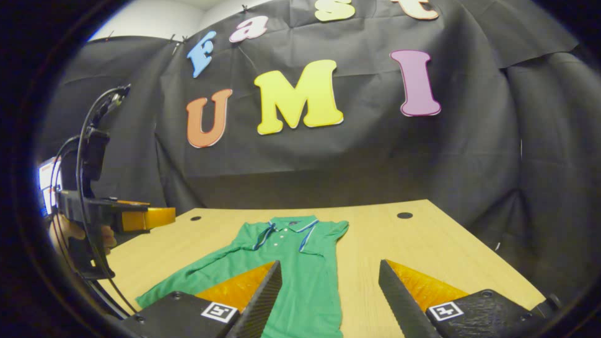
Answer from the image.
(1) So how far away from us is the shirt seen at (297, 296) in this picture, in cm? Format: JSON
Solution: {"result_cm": 30}
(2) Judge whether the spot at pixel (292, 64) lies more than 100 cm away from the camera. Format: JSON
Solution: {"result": false}
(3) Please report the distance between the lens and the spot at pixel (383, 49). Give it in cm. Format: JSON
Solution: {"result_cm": 61}
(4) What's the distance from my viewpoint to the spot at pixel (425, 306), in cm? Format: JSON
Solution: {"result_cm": 6}
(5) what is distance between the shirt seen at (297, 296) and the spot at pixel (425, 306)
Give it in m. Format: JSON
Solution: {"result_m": 0.31}
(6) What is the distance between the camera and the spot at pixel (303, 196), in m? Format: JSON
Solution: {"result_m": 0.78}
